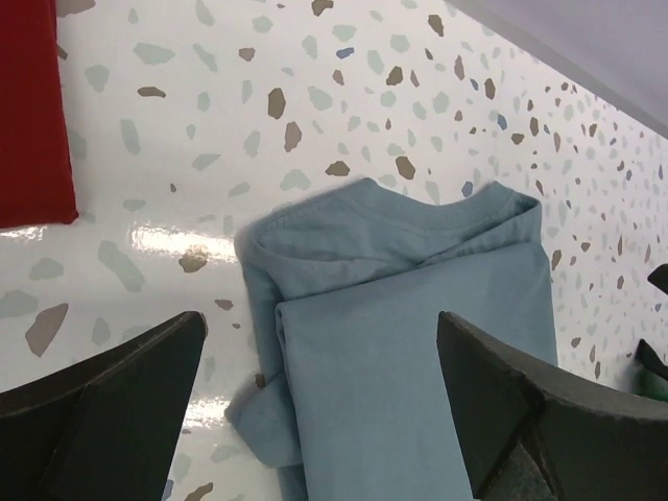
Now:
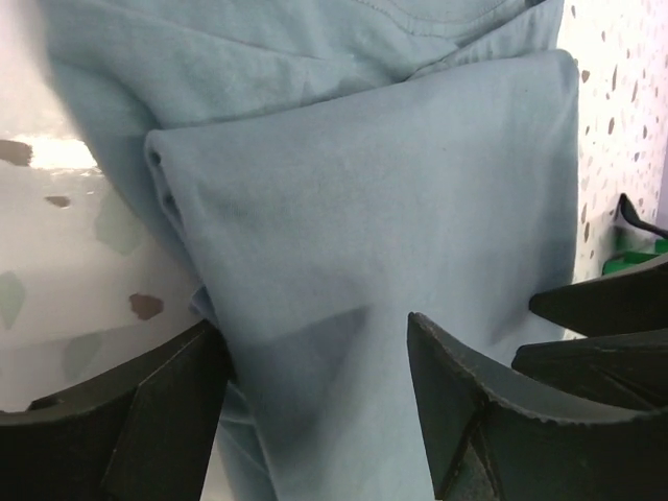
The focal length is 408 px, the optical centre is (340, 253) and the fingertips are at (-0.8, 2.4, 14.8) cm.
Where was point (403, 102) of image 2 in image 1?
[411, 284]
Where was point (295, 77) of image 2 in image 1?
[350, 272]
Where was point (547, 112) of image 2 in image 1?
[523, 284]
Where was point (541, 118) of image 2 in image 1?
[517, 288]
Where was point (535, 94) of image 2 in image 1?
[512, 273]
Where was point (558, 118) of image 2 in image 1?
[533, 287]
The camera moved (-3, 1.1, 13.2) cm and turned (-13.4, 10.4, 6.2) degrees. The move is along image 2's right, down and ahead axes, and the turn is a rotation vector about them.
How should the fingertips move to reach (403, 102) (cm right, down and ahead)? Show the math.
In image 1: (411, 284)
Lens distortion: small
Corrected for the turn = (411, 284) rotated by (13.4, -10.4, -6.2) degrees = (334, 184)
Parallax in y = 184 − 102 = 82 px
Pixels from centre = 184 − 253 = -69 px
Depth = (focal length × move down − pixels from centre × move ahead) / parallax = (408 × 1.1 − (-69) × 13.2) / 82 = (448.8 − (-910.8)) / 82 = 1359.6 / 82 = 16.6 cm
Right of the camera = (x − centre x) × depth / focal length = (403 − 340) × 16.6 / 408 = 2.6 cm
Down from the camera = (y − centre y) × depth / focal length = (102 − 253) × 16.6 / 408 = -6.1 cm
Offset = (right, down, depth) − fingertips = (2.6, -6.1, 16.6) − (-0.8, 2.4, 14.8) = (3.4, -8.5, 1.8) cm
Between the fingers? no
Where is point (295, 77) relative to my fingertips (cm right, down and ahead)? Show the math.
In image 1: (350, 272)
Lens distortion: small
Corrected for the turn = (350, 272) rotated by (13.4, -10.4, -6.2) degrees = (272, 178)
Parallax in y = 178 − 77 = 101 px
Pixels from centre = 178 − 253 = -75 px
Depth = (focal length × move down − pixels from centre × move ahead) / parallax = (408 × 1.1 − (-75) × 13.2) / 101 = (448.8 − (-990)) / 101 = 1438.8 / 101 = 14.2 cm
Right of the camera = (x − centre x) × depth / focal length = (295 − 340) × 14.2 / 408 = -1.6 cm
Down from the camera = (y − centre y) × depth / focal length = (77 − 253) × 14.2 / 408 = -6.1 cm
Offset = (right, down, depth) − fingertips = (-1.6, -6.1, 14.2) − (-0.8, 2.4, 14.8) = (-0.8, -8.5, -0.6) cm
Between the fingers? no
